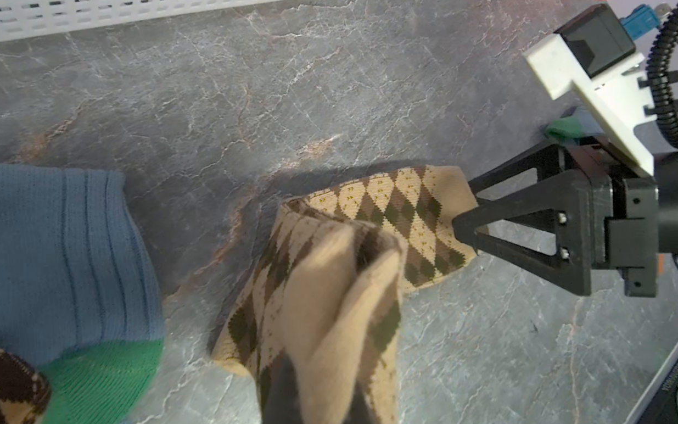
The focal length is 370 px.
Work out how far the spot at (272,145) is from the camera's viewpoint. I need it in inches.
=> 10 inches.
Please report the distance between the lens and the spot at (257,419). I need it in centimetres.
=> 21 centimetres.
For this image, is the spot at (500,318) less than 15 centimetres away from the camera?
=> No.
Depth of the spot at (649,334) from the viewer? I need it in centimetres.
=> 41 centimetres.
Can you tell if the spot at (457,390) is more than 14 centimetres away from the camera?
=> Yes.
